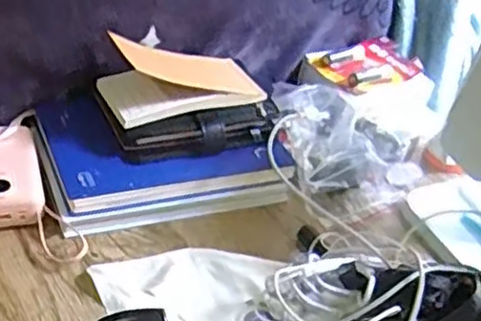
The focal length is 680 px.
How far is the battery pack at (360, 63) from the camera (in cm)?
73.6
